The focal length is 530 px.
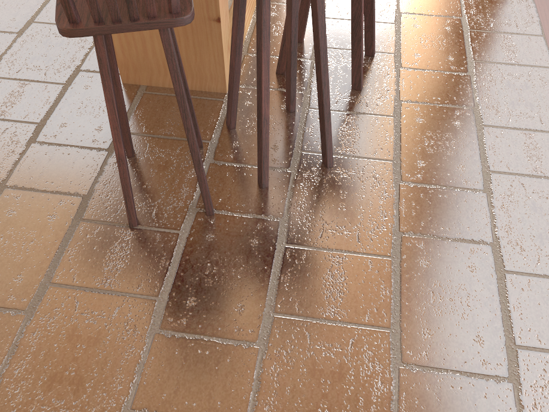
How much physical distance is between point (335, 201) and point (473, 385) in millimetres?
858

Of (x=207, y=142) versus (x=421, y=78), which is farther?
(x=421, y=78)

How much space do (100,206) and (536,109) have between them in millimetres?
2059

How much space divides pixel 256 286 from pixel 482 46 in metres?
1.93

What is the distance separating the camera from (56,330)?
1.81 m

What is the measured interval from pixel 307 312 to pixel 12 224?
1212mm

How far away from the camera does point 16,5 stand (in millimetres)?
3165

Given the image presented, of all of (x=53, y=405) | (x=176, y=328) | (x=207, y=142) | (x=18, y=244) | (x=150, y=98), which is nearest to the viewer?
(x=53, y=405)

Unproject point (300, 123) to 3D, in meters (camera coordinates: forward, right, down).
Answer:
(2.49, 0.12, -0.39)

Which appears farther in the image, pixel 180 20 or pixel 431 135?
pixel 431 135

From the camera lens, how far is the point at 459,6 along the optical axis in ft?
10.4

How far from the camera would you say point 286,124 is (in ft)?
8.16

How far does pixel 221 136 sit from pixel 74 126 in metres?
0.69

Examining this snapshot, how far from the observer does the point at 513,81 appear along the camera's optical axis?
8.84ft

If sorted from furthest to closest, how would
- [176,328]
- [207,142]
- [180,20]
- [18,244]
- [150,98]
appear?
[150,98], [207,142], [18,244], [176,328], [180,20]

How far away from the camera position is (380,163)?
91.3 inches

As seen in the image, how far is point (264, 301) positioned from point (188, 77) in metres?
1.26

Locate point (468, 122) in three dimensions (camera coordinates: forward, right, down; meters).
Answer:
(2.49, 0.91, -0.39)

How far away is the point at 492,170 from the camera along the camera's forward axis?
2.29m

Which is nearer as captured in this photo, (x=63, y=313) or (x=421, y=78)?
(x=63, y=313)

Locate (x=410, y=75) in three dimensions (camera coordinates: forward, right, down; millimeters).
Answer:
(2730, 697, -670)

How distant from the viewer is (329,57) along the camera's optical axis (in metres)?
2.83

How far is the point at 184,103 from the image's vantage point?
178cm
